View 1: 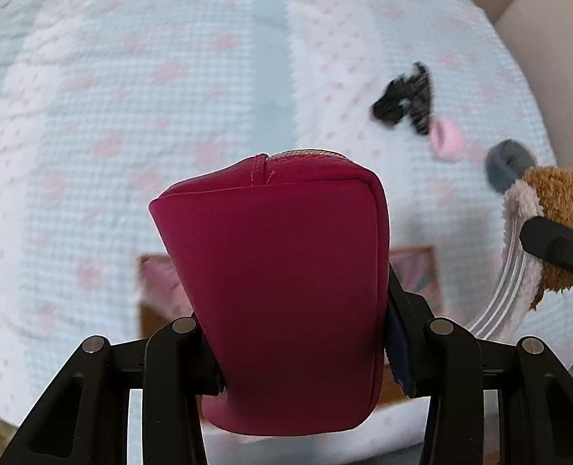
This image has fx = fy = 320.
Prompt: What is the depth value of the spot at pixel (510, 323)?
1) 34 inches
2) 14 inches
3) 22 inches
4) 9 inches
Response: 4

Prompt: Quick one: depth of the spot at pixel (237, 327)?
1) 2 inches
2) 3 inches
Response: 2

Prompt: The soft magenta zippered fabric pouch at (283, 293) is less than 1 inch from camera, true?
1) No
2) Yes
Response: 1

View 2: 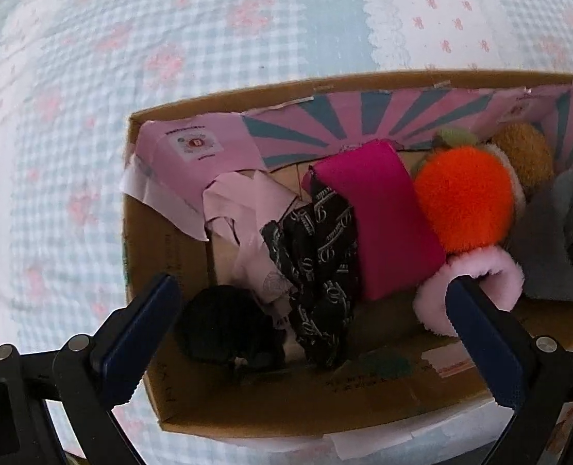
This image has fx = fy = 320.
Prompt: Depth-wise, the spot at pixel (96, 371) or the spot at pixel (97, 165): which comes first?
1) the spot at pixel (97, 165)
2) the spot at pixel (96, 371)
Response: 2

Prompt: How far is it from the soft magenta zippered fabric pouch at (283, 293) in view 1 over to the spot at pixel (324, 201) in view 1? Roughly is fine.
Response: 1 inch

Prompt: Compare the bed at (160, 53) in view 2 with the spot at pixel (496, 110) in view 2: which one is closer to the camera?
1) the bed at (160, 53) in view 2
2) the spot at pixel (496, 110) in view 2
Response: 2

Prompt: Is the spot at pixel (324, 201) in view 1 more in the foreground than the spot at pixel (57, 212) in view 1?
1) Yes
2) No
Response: 1

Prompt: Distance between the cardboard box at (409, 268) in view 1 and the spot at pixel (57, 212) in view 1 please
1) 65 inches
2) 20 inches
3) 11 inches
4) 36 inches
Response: 2

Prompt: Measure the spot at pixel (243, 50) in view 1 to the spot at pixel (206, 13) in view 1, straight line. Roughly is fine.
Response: 5 inches

